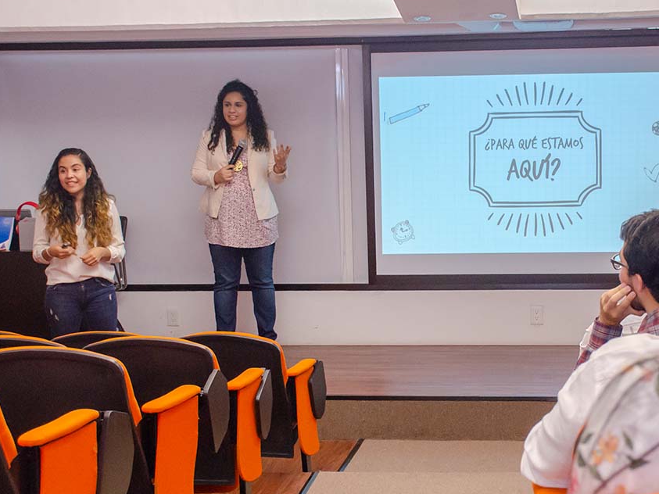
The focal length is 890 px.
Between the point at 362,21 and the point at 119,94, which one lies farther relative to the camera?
the point at 119,94

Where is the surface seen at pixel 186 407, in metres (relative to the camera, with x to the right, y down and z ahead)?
(-0.44, 0.49, 2.72)

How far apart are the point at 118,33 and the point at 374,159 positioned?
1.92 metres

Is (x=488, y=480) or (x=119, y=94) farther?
(x=119, y=94)

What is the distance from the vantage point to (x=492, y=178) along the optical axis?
6.15 metres

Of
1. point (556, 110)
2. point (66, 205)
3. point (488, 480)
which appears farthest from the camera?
point (556, 110)

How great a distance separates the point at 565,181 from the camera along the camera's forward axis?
20.0ft

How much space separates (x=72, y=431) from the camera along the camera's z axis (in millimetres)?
2196

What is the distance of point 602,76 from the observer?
6.01 metres

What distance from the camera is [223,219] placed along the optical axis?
574 centimetres

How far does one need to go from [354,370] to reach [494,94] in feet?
6.98

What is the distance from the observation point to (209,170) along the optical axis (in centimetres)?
572

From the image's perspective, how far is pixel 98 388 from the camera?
251 centimetres

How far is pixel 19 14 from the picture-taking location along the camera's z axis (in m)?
4.92

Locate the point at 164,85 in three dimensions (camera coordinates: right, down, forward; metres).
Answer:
(-1.18, -1.15, 6.36)

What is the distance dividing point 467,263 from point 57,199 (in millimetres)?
2912

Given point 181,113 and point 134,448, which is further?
point 181,113

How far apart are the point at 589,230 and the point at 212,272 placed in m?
2.65

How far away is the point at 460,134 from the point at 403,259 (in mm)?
944

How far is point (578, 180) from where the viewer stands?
240 inches

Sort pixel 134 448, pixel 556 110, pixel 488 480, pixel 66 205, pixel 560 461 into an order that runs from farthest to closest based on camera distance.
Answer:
pixel 556 110 > pixel 66 205 > pixel 488 480 > pixel 134 448 > pixel 560 461

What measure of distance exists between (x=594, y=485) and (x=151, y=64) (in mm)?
5798

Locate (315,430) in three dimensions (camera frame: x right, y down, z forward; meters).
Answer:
(-0.06, 0.81, 3.97)
